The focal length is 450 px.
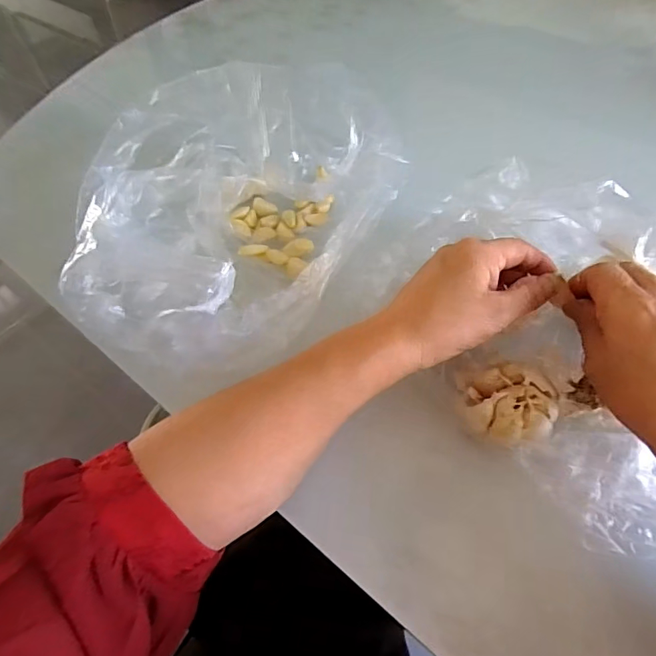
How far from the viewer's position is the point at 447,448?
29.5 centimetres

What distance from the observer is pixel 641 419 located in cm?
23.2

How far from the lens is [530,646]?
0.240m

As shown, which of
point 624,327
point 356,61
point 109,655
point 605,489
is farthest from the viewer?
point 356,61

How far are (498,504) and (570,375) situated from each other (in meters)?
0.092

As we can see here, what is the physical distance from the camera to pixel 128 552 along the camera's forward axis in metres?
0.234

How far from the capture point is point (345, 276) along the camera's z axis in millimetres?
342

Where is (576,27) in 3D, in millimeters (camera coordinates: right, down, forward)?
(340, -412, 622)

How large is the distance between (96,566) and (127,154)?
1.048ft

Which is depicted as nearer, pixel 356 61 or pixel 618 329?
pixel 618 329

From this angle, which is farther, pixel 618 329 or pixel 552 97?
pixel 552 97

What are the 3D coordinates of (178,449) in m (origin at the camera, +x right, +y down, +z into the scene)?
(-0.083, 0.067, 0.252)

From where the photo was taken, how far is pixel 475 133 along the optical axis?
65.5 centimetres

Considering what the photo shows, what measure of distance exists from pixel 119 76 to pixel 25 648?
64.1 centimetres

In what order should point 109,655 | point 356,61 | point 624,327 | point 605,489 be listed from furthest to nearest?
point 356,61 > point 605,489 > point 624,327 > point 109,655

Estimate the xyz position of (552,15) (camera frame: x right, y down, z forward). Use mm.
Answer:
(313, -434, 630)

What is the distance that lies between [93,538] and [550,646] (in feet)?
0.795

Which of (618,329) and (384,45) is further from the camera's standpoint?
(384,45)

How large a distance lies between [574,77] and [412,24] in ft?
0.772

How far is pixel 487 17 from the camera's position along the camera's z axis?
2.104 feet

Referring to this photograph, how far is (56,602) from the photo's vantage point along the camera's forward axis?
20.4cm

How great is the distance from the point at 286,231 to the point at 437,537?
270 millimetres

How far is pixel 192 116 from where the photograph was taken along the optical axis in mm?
365
